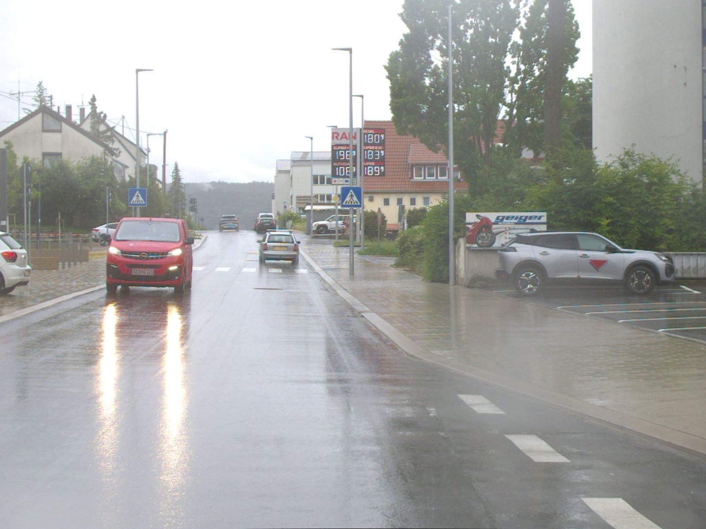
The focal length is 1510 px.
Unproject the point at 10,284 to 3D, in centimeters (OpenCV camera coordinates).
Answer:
(-726, 41, 3210)

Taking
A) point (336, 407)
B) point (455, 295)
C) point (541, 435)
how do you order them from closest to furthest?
1. point (541, 435)
2. point (455, 295)
3. point (336, 407)

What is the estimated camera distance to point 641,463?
10.4 m

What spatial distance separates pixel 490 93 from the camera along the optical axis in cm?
5317

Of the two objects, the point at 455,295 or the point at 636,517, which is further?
the point at 455,295

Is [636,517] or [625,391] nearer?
[636,517]

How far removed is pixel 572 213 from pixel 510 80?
16.0m

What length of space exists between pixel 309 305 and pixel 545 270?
3123cm

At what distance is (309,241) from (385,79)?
47.1 feet

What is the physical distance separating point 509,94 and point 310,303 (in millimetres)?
14969

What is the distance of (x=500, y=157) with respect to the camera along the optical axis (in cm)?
5458

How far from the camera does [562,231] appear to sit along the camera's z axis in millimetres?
35758

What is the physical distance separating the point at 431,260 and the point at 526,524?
151 ft

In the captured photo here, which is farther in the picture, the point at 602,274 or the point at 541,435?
the point at 602,274

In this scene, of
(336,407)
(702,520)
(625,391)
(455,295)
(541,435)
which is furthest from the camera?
(336,407)

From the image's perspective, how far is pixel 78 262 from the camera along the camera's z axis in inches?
2168

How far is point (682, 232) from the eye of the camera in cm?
4083

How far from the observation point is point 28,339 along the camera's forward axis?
105 ft

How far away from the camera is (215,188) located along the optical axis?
62750 millimetres

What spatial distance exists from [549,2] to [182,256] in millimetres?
22202

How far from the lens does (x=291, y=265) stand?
216 feet

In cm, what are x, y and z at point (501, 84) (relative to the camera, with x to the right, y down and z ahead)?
(528, -638, 5377)

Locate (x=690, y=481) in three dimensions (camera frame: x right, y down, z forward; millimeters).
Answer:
(2149, 1375, 9623)
